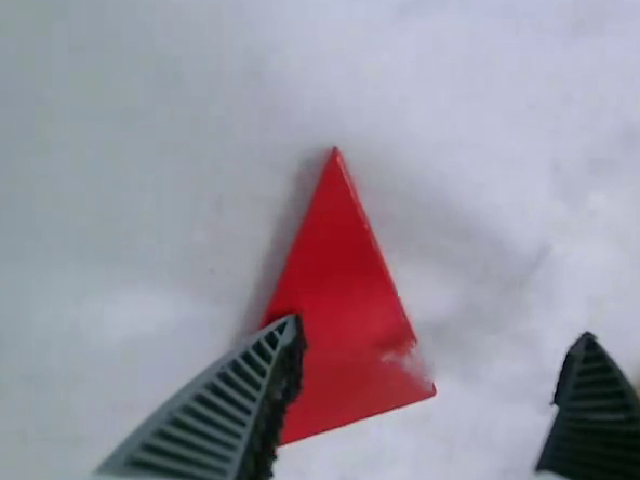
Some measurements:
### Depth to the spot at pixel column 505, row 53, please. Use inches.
Depth: 4.3 inches.

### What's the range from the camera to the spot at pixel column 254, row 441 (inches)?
It's roughly 3.5 inches from the lens.

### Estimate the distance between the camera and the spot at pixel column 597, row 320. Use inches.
Depth: 5.1 inches.

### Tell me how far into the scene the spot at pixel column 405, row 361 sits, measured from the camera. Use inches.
5.0 inches or so.

